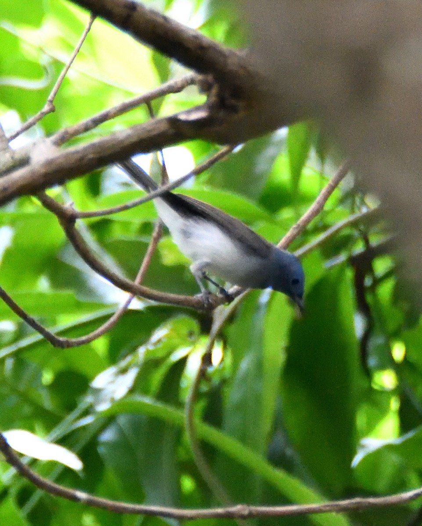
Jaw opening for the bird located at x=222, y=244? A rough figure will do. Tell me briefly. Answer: Probably around 4 centimeters.
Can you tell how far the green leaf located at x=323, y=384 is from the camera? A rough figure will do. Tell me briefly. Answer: Around 57 centimeters.
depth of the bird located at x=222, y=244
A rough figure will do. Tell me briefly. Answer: Maybe 61 centimeters.
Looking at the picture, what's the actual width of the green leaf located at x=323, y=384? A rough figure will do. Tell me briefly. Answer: 4 centimeters, roughly.
